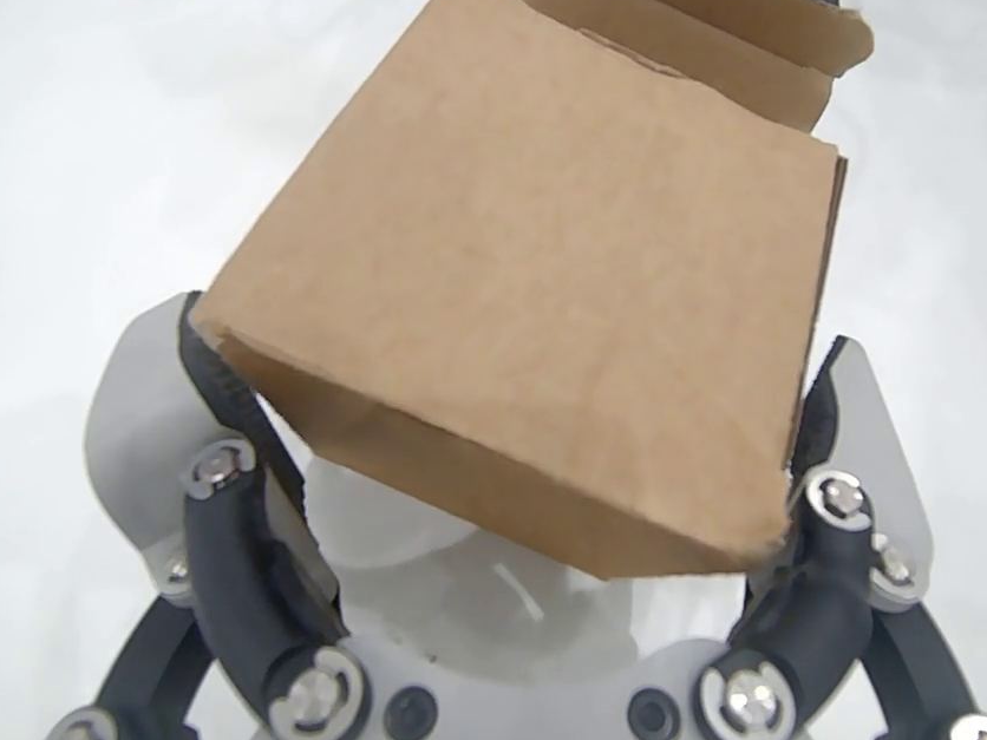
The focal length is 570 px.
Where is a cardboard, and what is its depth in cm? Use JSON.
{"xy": [533, 288], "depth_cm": 8.1}
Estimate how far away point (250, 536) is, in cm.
7.4
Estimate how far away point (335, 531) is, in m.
0.135
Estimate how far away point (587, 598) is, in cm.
13.8
